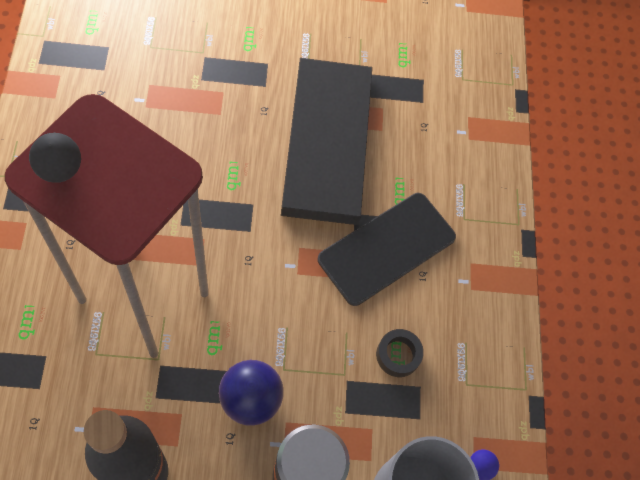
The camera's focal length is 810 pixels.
Input: Is it the bottle or the phone that's closer to the camera?
Output: The bottle.
Input: Give an estimate of the distance between the phone at (x=386, y=248) and the ball at (x=251, y=392).
Output: 24.6 centimetres.
Input: closer to camera: the ball at (x=251, y=392) or the box?
Output: The ball.
Input: From the box at (x=328, y=142), how far is the bottle at (x=122, y=448)?
Output: 46.9 centimetres.
